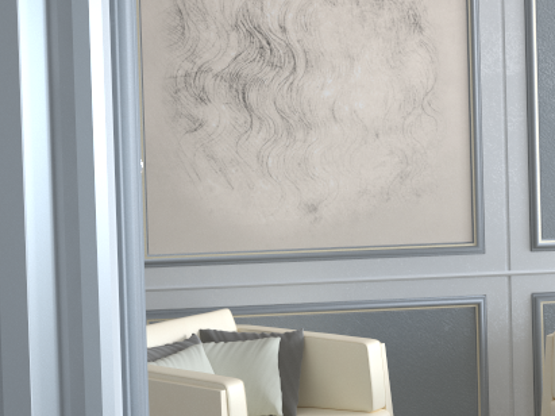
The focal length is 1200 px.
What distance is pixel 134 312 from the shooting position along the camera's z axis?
31.9 inches

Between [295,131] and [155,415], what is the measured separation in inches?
53.8

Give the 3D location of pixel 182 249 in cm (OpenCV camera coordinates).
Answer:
(-34, 15, 437)

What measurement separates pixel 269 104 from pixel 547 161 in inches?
42.0

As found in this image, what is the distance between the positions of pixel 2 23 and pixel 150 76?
3.65m

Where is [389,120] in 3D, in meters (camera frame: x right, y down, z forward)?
(0.41, -0.32, 4.41)

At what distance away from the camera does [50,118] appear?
0.72 metres

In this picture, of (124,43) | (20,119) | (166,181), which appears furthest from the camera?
(166,181)

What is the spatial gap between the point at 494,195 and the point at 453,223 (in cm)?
19

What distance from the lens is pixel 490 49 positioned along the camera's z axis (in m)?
4.43

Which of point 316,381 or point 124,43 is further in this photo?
point 316,381

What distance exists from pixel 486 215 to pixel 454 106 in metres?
0.43

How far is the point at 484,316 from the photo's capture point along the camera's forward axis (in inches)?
177

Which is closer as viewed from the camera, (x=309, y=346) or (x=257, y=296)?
(x=309, y=346)

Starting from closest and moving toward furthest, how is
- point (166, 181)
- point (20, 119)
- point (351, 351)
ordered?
point (20, 119) → point (351, 351) → point (166, 181)

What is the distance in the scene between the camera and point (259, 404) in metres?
3.77

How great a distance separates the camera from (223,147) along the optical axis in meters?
4.36

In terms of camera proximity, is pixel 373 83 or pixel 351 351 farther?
pixel 373 83

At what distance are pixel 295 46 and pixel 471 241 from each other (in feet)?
3.21

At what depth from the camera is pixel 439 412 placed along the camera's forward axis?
451cm

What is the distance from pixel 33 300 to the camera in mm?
715

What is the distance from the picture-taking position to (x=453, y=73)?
442 cm

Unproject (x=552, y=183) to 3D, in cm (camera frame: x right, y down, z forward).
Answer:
(103, -9, 449)
